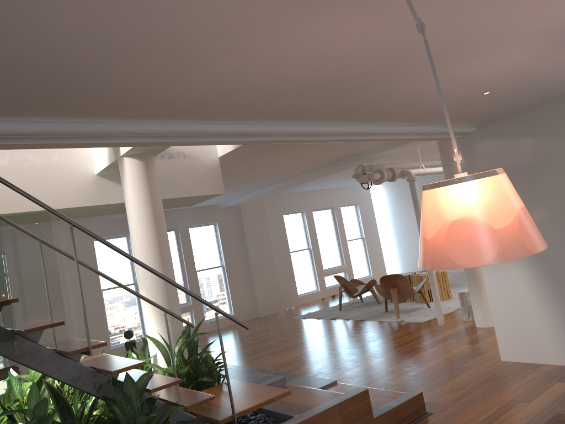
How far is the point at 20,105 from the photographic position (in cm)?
215

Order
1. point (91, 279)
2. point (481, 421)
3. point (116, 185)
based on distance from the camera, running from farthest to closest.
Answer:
point (91, 279) > point (116, 185) > point (481, 421)

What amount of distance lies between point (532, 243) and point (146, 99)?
182cm

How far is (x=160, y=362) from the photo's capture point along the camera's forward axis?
4229 millimetres

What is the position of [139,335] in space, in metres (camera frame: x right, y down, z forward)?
(-2.84, 2.47, 9.75)

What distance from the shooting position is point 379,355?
595 cm

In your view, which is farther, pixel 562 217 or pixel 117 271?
pixel 117 271

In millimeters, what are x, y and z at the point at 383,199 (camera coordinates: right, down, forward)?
(3045, -373, 14715)

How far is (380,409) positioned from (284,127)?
7.43ft

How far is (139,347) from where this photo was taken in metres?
9.63

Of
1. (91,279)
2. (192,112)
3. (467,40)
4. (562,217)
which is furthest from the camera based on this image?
(91,279)

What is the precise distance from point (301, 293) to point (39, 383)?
30.7 feet

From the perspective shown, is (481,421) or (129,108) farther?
(481,421)

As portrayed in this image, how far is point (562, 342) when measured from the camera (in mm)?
4414

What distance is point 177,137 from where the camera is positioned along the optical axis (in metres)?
2.99

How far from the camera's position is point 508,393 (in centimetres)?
401

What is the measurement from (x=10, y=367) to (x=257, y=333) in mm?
7237

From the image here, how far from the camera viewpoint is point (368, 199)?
14408 millimetres

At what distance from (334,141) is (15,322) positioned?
3.26 metres

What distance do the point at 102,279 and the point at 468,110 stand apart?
7761 mm

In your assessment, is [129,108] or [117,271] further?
[117,271]

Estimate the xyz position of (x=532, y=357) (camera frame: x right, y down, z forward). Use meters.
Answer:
(2.37, 1.38, 4.64)

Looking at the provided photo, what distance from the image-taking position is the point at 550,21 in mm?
2354
